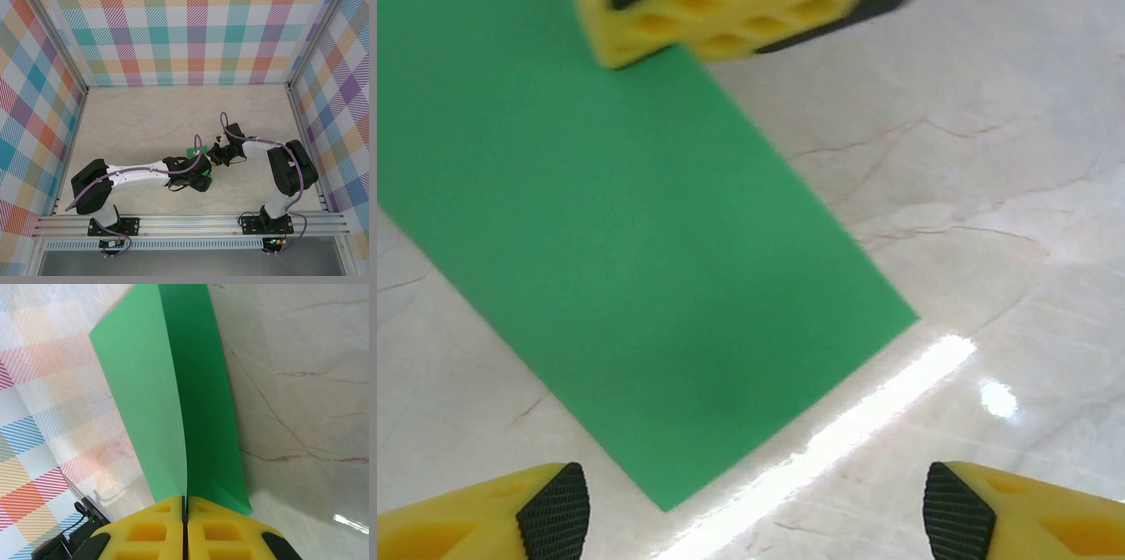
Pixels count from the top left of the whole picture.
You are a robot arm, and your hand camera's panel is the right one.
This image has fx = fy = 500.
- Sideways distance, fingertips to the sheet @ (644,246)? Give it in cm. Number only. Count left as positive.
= 3
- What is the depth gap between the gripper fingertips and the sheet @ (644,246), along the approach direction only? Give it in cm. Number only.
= 5
